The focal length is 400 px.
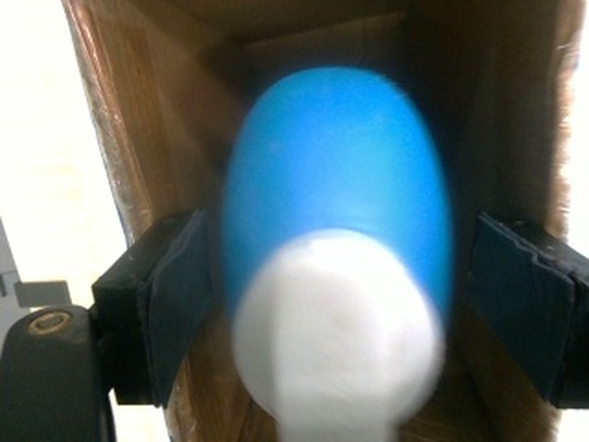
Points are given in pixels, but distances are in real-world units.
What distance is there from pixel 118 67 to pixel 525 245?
3.73 inches

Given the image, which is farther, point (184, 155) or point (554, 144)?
point (184, 155)

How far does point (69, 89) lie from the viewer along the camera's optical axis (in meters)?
0.27

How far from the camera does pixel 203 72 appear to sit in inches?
5.84

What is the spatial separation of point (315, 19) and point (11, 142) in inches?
9.14

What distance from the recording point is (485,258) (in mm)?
86

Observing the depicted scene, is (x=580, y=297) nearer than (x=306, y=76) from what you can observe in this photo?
Yes

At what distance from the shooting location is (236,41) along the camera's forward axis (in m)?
0.20

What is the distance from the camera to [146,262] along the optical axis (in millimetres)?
72

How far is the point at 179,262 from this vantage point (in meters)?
0.08

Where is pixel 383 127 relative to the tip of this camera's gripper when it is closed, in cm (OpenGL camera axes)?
(0.6, 2.5, 3.8)

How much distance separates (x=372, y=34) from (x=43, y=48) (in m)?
0.21

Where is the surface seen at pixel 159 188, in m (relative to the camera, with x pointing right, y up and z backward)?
(-0.034, 0.008, -0.100)

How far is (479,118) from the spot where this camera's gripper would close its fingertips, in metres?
0.06

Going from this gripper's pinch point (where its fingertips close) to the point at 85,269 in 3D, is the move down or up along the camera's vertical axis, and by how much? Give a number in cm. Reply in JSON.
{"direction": "down", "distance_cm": 2.9}

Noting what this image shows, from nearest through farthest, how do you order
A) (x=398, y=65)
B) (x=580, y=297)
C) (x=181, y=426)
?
1. (x=580, y=297)
2. (x=181, y=426)
3. (x=398, y=65)

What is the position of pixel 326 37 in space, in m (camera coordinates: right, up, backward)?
(0.018, 0.103, -0.225)

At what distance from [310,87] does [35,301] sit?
32.5cm

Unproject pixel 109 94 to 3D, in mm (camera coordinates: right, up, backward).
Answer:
(-41, 28, -88)

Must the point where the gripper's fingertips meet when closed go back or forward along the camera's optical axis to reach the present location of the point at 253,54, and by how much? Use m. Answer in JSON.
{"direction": "forward", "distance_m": 0.115}

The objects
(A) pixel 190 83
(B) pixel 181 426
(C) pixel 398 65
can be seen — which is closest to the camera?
(B) pixel 181 426

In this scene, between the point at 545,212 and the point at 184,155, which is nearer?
the point at 545,212

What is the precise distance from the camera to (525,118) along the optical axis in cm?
9.1

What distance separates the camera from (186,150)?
0.13 metres

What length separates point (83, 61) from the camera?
3.30 inches

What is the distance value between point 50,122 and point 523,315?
0.30 metres

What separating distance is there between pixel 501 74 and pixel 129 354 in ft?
0.35
